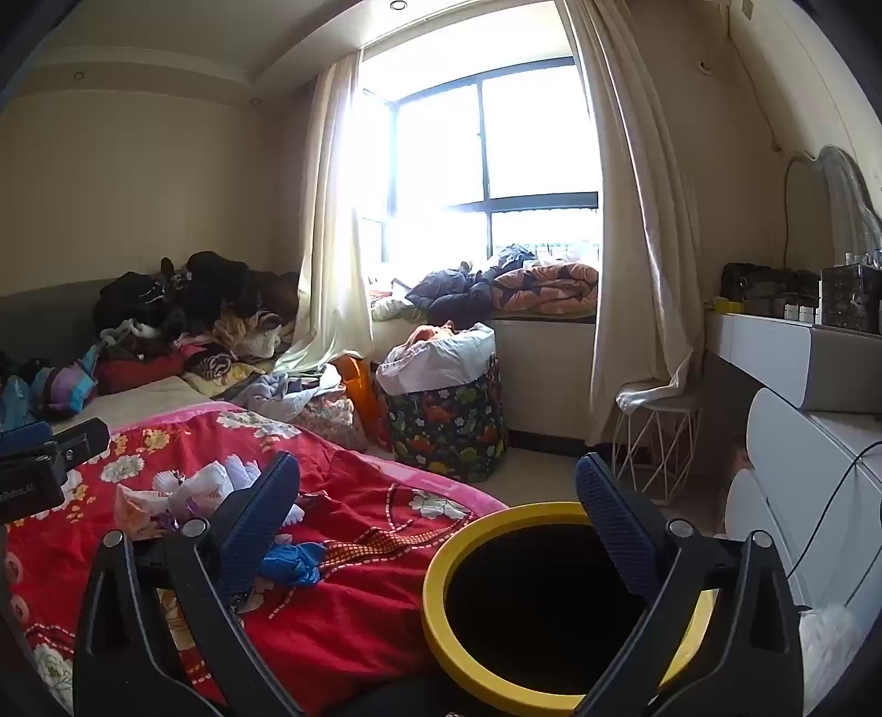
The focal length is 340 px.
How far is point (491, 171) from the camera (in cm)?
215.7
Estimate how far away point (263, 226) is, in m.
2.450
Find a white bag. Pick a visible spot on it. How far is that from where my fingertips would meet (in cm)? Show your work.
Where the fingertips would meet: at (441, 455), depth ≈ 12.9 cm
White bag: at (457, 359), depth ≈ 126.8 cm
Ahead = object depth − fingertip depth = 126.8 − 12.9 = 113.9 cm
Right of the fingertips ≈ 7.0 cm
Down from the fingertips ≈ -4.5 cm
Distance = √(ahead² + right² + down²) = √(113.9² + 7.0² + (-4.5)²) = 114.2 cm
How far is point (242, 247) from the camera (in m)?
2.305
